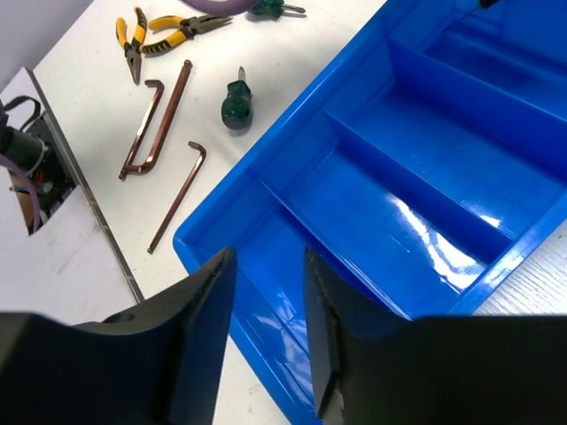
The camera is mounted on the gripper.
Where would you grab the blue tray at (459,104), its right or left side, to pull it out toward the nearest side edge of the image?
right
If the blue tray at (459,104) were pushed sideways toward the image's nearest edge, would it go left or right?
right
